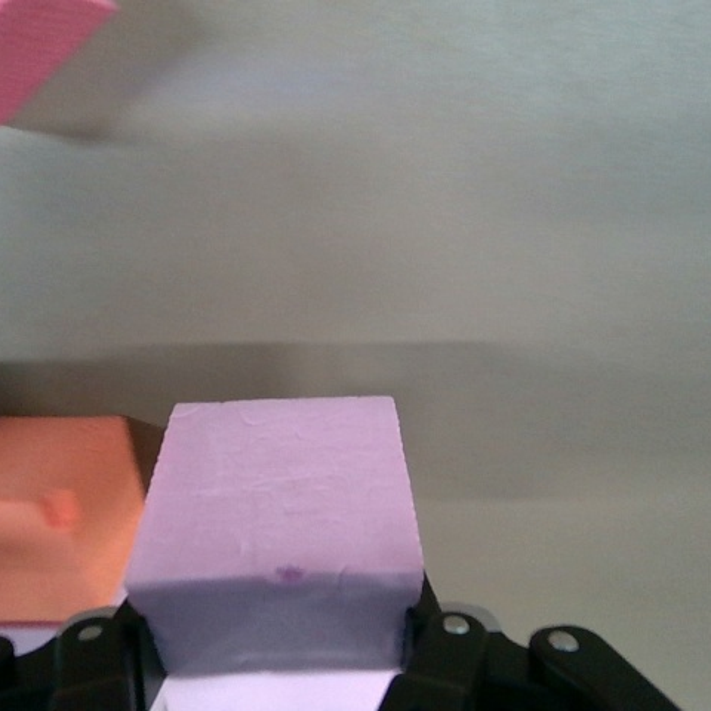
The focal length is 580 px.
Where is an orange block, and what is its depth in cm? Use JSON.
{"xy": [24, 519], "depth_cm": 19.8}
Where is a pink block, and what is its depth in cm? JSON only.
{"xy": [279, 548], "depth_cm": 12.0}
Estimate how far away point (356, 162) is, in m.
0.203
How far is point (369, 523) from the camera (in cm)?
12.6
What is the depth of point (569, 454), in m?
0.249
